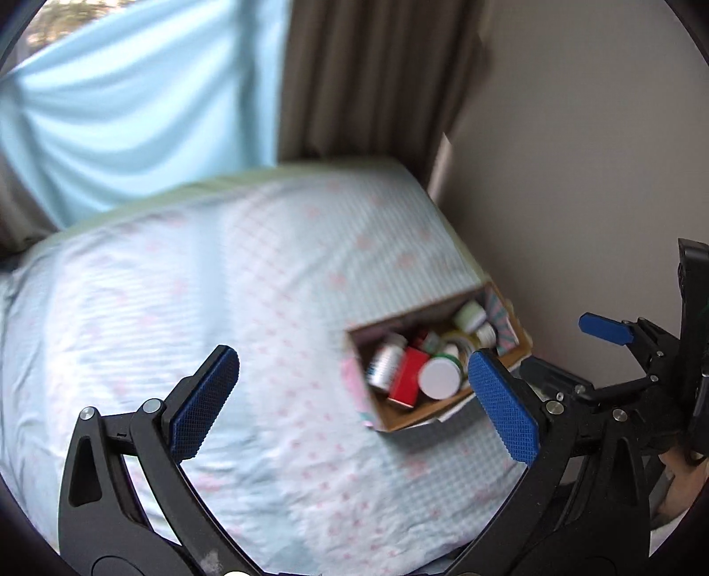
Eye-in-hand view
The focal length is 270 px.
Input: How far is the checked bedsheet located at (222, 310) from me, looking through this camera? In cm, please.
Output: 50.2
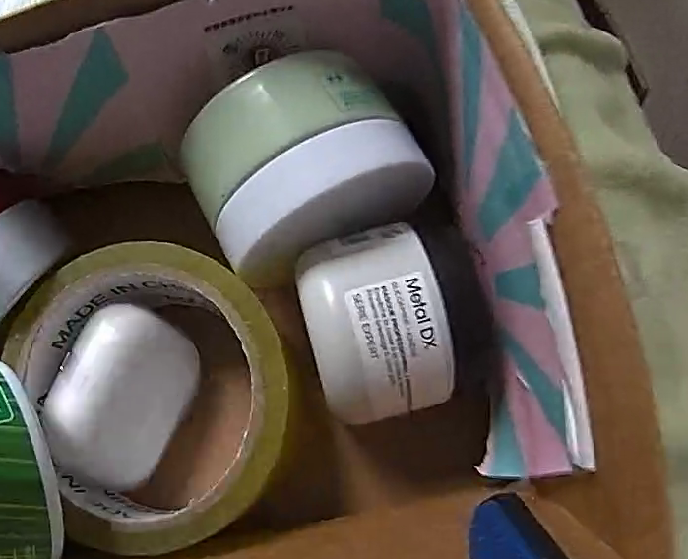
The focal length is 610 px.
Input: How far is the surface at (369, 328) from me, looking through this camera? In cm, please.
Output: 15.6
